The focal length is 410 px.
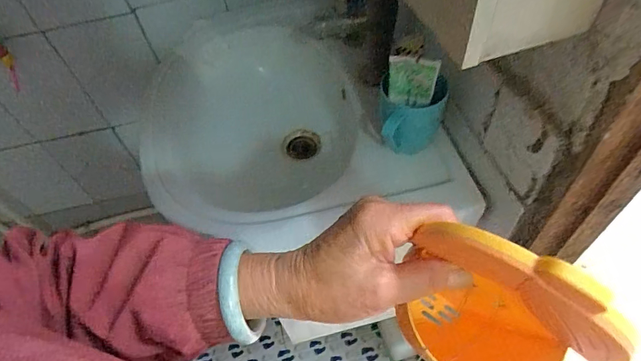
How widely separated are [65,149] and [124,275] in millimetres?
1059

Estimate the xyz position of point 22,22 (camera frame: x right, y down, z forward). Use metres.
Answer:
(-0.631, -0.336, 0.867)

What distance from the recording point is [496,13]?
29.9cm

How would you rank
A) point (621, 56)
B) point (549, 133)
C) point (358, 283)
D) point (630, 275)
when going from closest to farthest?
point (358, 283), point (621, 56), point (549, 133), point (630, 275)

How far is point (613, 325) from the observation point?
19.0cm

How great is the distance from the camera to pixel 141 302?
268mm

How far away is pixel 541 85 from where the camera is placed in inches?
16.05

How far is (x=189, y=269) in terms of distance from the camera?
0.912 feet

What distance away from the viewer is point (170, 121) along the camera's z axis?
1.11 meters

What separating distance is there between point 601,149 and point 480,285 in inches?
8.05

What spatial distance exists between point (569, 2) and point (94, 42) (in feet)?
3.16

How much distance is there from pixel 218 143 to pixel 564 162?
89.7 centimetres

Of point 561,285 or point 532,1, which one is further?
point 532,1

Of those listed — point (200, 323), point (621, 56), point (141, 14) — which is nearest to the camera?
point (200, 323)

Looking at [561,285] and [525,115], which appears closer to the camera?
[561,285]

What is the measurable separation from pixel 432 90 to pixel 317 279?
34.8 cm

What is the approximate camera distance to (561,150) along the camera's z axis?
409 mm

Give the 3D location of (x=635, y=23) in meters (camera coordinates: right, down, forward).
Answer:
(0.234, -0.117, 0.304)

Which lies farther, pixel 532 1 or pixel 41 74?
pixel 41 74

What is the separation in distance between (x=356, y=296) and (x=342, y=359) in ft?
3.52

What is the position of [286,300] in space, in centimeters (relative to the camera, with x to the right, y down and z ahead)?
(-2.1, 7.7, 26.1)

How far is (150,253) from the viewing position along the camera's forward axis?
28.5 cm

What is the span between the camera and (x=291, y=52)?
2.735ft
